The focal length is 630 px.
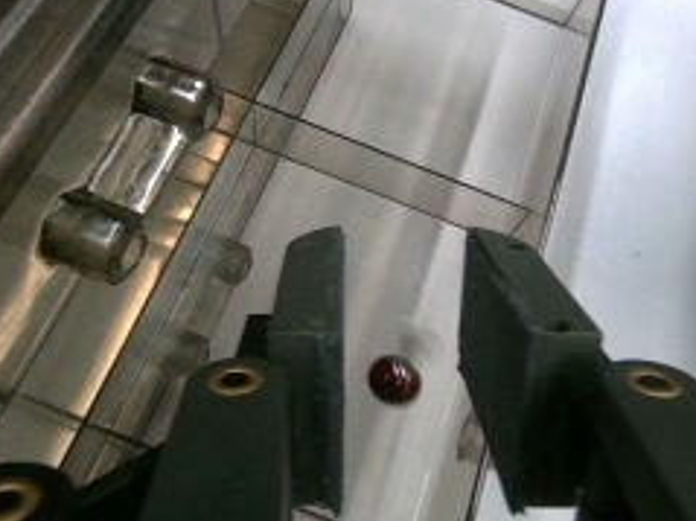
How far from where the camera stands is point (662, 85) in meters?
0.21

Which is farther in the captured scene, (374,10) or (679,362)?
(374,10)

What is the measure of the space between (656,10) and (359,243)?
0.470ft

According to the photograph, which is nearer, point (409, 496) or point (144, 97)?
point (144, 97)

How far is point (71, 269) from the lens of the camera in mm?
88

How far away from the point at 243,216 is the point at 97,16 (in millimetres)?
95

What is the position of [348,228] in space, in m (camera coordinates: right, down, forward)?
(0.000, -0.009, 0.185)

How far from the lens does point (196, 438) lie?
6.1 centimetres

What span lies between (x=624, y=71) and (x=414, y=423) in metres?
0.14

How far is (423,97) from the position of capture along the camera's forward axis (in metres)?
0.20

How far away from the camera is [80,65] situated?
7.8 cm

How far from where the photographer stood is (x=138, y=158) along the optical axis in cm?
9.2

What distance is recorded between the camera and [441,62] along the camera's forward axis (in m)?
0.21

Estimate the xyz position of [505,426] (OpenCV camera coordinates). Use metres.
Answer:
(0.020, 0.021, 0.080)

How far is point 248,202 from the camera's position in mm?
174

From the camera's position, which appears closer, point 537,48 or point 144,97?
point 144,97

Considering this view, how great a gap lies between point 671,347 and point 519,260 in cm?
11.6

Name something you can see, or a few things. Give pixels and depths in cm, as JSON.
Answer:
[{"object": "small red bead", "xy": [394, 379], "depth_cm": 14.7}]
